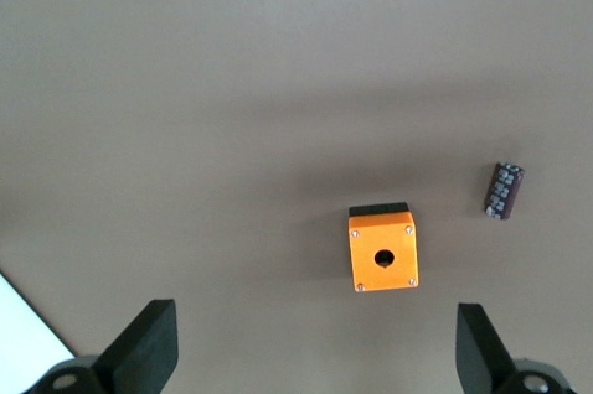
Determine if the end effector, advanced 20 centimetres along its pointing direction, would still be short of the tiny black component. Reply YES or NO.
YES

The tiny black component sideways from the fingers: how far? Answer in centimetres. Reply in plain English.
Probably 18.9 centimetres to the right.

